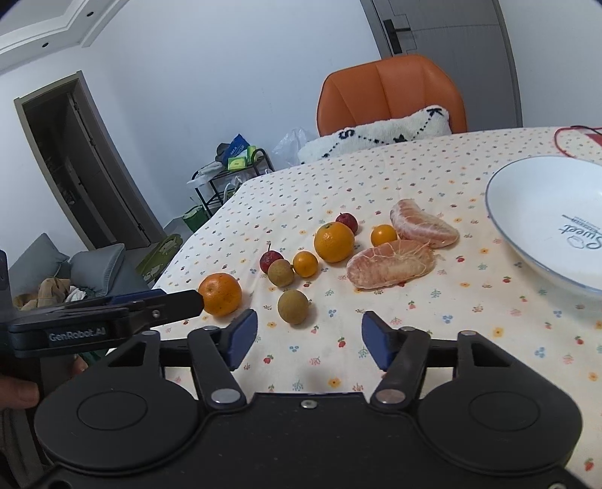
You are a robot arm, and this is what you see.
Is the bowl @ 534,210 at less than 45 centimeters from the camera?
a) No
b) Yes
b
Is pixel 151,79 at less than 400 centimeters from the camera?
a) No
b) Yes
b
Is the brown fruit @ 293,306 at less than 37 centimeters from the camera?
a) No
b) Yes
b
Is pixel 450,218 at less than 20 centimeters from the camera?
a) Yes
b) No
b
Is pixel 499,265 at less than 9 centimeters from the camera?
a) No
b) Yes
a
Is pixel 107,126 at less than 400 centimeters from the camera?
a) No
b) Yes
b
